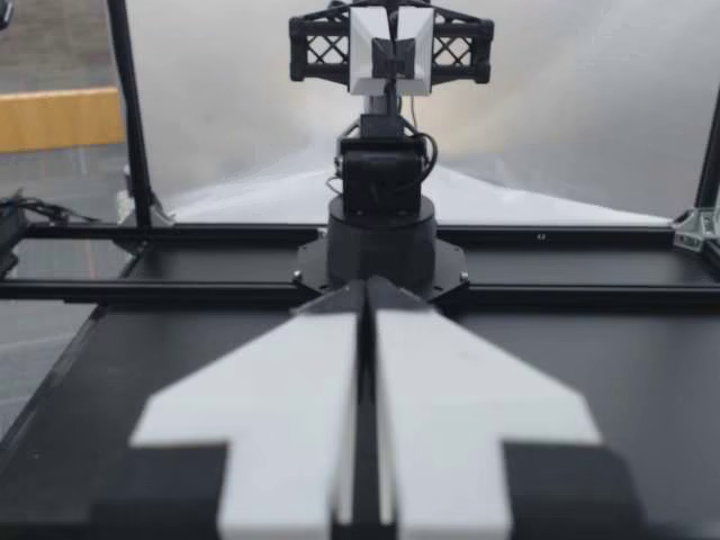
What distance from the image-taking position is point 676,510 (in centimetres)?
48.7

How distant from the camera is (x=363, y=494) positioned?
0.508 meters

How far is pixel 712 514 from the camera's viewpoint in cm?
48.1

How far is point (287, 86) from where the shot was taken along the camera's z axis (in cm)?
91.0

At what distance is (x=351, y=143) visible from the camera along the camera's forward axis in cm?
62.2

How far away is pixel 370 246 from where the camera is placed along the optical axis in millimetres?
633

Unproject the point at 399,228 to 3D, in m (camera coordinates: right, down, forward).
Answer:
(0.038, -0.045, 0.626)

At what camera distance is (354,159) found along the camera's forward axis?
0.613 meters

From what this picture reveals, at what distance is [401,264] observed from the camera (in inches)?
25.32

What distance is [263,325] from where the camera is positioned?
714 mm
